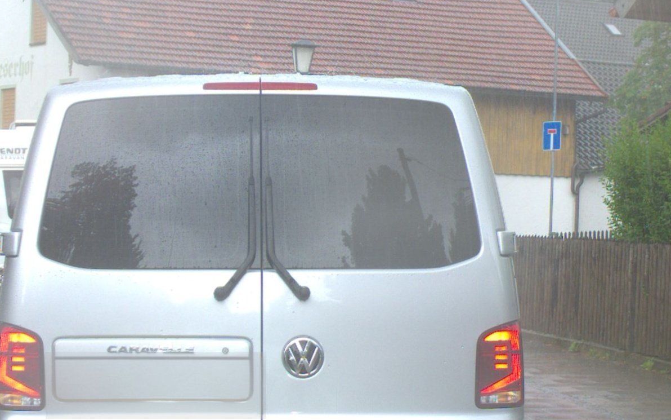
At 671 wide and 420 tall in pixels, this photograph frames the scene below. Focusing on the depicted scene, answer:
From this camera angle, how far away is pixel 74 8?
155 ft

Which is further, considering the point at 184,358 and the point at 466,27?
the point at 466,27

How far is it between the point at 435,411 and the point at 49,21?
45074mm

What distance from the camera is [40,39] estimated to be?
50829 mm

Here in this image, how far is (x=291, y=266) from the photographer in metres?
6.28

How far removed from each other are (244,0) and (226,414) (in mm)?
44652

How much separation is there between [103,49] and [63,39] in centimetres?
396

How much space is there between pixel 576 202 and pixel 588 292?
33.2 metres

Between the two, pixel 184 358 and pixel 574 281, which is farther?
pixel 574 281

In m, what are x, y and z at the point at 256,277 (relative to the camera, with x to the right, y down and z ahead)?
(-0.26, 0.22, 6.31)

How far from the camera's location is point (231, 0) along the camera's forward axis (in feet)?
165

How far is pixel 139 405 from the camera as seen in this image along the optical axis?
20.4 feet

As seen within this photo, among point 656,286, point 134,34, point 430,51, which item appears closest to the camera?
point 656,286

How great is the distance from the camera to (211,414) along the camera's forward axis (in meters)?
6.18

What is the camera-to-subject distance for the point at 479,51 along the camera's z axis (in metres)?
51.6

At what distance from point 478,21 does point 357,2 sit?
360 centimetres

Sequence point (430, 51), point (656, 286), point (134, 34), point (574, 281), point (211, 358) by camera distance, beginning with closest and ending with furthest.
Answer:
1. point (211, 358)
2. point (656, 286)
3. point (574, 281)
4. point (134, 34)
5. point (430, 51)

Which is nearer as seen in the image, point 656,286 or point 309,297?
point 309,297

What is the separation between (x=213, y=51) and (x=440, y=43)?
712 centimetres

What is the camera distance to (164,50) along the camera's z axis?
153ft

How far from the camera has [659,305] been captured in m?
17.2

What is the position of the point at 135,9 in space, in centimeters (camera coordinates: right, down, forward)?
(-499, -494, 4806)

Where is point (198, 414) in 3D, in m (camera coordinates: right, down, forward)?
(-0.44, 0.65, 6.20)
